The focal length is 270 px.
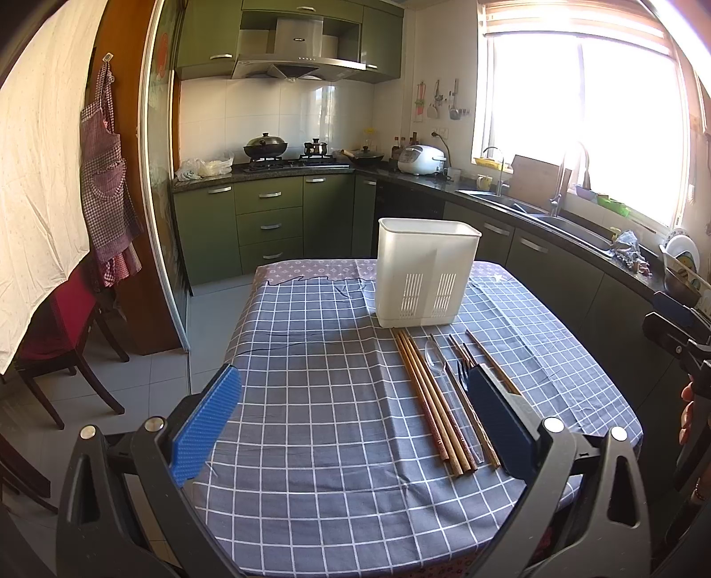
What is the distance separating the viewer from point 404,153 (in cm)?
172.1

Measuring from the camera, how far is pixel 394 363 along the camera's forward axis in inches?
14.18

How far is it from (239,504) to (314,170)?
6.129 feet

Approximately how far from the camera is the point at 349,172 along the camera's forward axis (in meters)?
1.86

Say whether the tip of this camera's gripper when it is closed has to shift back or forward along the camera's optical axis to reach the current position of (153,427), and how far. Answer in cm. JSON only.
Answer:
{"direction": "back", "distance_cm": 7.1}

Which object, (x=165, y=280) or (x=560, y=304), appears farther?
(x=165, y=280)

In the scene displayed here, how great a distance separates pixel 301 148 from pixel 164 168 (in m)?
1.21

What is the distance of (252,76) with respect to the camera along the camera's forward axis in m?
1.57

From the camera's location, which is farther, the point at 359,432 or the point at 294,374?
the point at 294,374

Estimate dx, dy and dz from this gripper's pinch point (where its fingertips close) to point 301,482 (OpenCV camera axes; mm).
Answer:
(-49, 146, 79)

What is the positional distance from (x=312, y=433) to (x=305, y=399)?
0.05 metres

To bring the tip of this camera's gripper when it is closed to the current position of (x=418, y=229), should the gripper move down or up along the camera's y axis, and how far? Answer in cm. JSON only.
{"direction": "up", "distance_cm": 12.9}

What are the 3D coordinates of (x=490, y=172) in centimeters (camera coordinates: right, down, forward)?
(88.8, -76.7, 148.5)

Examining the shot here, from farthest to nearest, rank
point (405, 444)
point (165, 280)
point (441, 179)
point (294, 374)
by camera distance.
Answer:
1. point (441, 179)
2. point (165, 280)
3. point (294, 374)
4. point (405, 444)

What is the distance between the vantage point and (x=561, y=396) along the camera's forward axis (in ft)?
0.94

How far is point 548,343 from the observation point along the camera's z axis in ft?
1.29

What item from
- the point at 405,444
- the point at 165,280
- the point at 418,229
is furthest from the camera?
the point at 165,280

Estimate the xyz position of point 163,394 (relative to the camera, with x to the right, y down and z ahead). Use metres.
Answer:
(-0.907, 0.492, 1.011)

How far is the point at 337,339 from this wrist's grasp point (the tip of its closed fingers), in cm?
27.2

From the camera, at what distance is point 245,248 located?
1.79 m

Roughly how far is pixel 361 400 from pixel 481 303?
32.7 centimetres

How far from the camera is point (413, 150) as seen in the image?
5.431 feet

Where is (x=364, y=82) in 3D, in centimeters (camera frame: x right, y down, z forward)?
(10.8, -197.0, 203.0)

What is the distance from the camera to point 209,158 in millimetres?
1768

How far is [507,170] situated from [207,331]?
205.5cm

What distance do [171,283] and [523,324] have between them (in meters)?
1.51

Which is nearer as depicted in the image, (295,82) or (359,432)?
(359,432)
